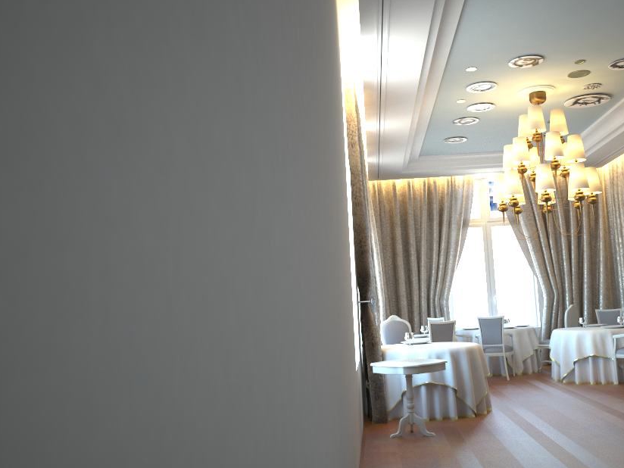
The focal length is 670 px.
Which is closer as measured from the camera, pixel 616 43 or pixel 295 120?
pixel 295 120

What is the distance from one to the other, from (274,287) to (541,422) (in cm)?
682

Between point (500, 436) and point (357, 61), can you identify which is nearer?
point (500, 436)

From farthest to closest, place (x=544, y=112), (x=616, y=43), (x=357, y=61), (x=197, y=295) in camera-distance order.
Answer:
(x=544, y=112), (x=357, y=61), (x=616, y=43), (x=197, y=295)

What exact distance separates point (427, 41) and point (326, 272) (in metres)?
4.63

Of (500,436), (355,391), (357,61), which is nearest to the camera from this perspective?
(355,391)

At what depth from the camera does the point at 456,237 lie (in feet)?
46.1

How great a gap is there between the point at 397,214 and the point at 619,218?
14.8 feet

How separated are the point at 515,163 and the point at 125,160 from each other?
9.17 m

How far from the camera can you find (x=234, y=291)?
1.03 metres

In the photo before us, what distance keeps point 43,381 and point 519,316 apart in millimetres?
21268

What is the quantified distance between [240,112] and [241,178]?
118 mm

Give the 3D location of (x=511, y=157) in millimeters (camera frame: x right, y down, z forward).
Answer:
(2845, -1085, 9452)

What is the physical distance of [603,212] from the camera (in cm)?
1390

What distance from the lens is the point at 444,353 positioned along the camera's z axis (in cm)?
803

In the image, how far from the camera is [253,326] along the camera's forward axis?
46.3 inches

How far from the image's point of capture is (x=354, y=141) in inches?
312

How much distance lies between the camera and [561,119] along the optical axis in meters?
9.28

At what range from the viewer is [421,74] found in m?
7.99

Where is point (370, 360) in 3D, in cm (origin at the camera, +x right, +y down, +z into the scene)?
(71, 154, 814)

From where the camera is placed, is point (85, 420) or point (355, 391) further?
point (355, 391)

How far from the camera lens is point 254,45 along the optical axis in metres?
1.35

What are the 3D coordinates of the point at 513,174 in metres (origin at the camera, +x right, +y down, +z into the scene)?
(2.73, -0.80, 8.96)
